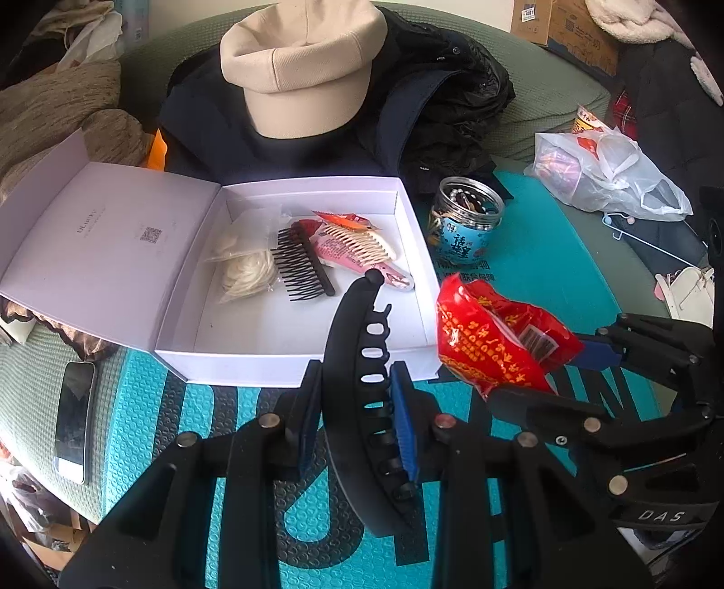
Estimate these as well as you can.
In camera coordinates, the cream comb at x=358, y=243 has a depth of 30 centimeters.
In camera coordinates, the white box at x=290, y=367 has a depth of 19 centimeters.
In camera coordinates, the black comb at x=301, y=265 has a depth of 28 centimeters.
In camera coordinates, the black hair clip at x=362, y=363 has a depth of 12 centimeters.
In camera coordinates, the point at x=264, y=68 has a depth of 19 centimeters.
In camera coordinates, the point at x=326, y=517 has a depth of 15 centimeters.
